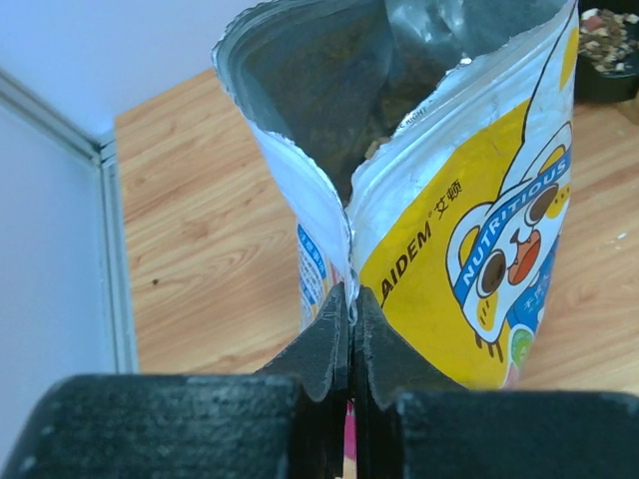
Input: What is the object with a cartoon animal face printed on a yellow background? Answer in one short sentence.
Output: It is an open packaging bag with the word AIDEM on it.
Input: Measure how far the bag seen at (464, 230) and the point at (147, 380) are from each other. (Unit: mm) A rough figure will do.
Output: 158 millimeters
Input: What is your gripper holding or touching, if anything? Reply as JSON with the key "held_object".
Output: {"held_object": "open bag"}
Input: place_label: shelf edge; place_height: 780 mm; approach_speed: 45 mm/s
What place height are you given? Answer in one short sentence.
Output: The place height is 780 mm.
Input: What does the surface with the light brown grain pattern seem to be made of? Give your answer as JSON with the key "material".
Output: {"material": "wood"}
